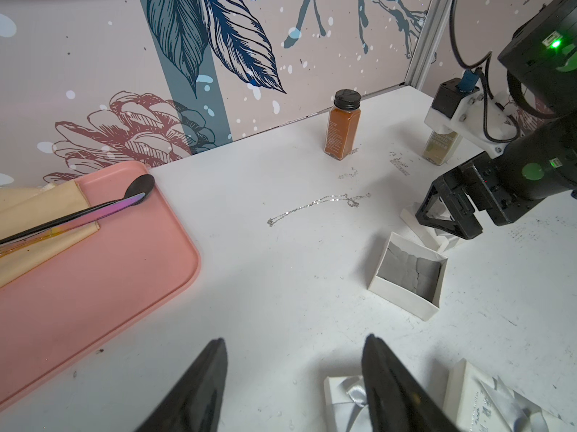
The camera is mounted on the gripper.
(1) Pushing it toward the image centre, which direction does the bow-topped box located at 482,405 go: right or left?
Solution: left
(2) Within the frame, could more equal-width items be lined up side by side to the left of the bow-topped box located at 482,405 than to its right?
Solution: yes
